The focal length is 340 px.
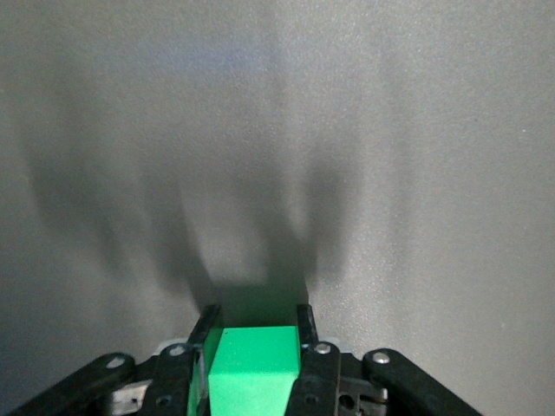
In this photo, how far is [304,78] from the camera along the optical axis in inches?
5.16

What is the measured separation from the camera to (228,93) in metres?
0.133

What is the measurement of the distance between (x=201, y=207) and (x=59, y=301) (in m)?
0.084

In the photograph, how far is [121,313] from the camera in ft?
0.522

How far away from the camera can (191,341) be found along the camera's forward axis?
0.416 ft

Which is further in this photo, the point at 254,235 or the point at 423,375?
the point at 254,235

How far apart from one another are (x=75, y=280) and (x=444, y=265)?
17.0 centimetres

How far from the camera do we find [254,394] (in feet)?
0.400

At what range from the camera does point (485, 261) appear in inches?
6.01

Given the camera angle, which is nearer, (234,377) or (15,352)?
(234,377)

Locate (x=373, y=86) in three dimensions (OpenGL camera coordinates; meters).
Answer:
(0.037, 0.050, -0.132)

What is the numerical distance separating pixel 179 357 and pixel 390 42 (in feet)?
0.454

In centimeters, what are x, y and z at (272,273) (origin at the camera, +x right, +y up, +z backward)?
(-0.3, -2.8, -15.4)

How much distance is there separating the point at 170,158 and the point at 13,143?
2.55 inches

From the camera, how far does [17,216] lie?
0.146 meters

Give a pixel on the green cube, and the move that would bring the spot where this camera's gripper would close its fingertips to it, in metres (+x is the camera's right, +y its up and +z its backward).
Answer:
(252, 367), offset (0.000, 0.004, 0.040)

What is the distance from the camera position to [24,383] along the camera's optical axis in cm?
16.9

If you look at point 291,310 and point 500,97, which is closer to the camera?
point 500,97
